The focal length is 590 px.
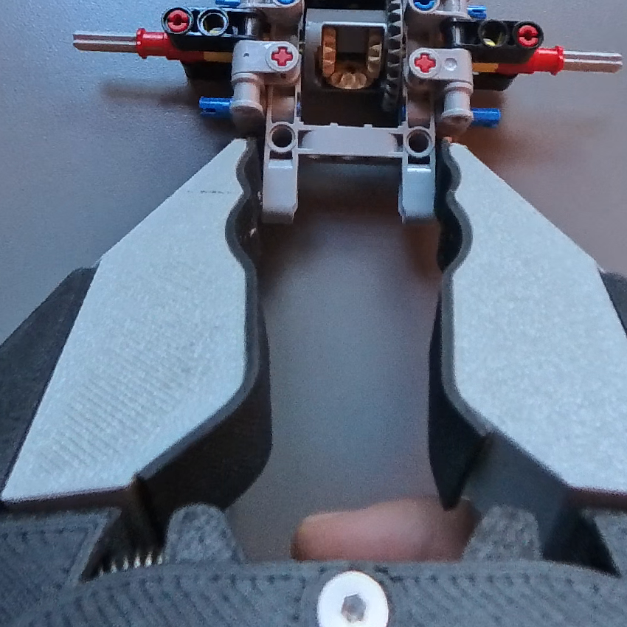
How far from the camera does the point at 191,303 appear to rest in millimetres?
89

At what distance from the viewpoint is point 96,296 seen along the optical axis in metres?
0.091

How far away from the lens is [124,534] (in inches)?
2.71

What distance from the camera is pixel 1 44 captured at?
0.150 meters

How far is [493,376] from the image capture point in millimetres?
77

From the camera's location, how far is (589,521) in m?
0.065

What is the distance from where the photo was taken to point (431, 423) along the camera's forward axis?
3.43 inches

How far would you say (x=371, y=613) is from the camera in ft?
0.187

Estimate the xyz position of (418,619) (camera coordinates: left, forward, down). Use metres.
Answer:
(-0.009, 0.055, 0.024)

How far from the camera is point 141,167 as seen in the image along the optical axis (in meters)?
0.149
